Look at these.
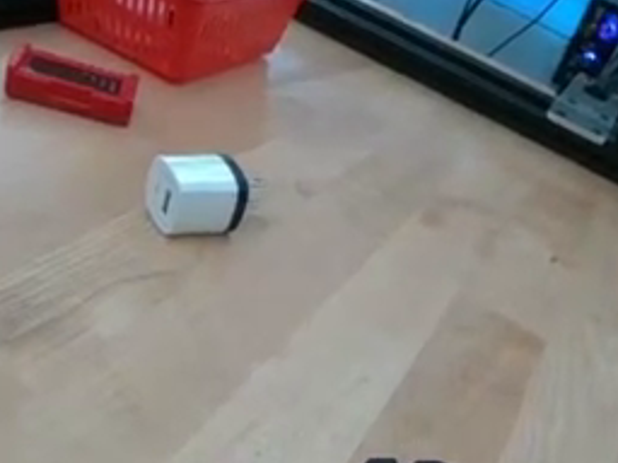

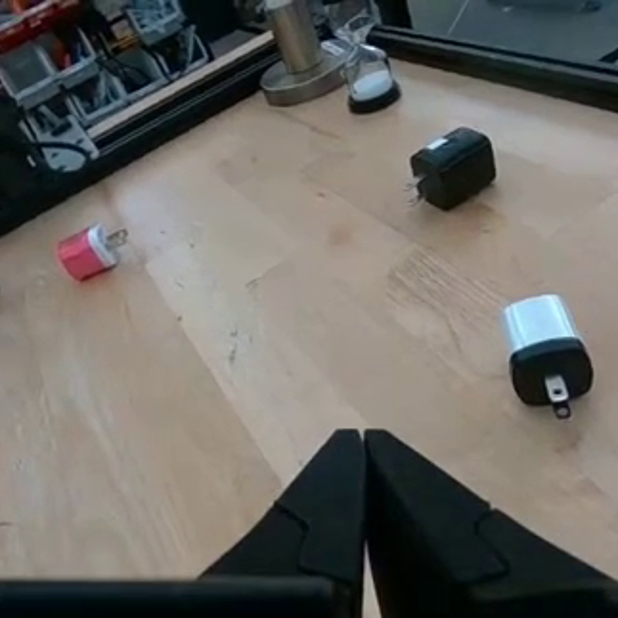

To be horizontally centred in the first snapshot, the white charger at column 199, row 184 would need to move right.
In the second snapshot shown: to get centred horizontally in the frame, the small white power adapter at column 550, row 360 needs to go left.
